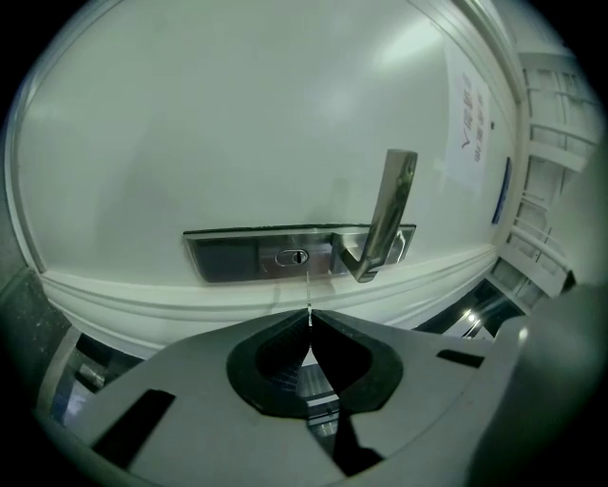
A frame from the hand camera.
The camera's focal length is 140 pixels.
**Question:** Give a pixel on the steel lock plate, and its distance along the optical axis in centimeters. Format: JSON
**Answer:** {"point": [237, 254], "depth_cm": 15.5}

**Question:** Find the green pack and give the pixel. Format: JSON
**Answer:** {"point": null}

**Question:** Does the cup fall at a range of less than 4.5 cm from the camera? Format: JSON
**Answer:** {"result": null}

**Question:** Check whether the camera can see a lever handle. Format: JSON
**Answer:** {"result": true}

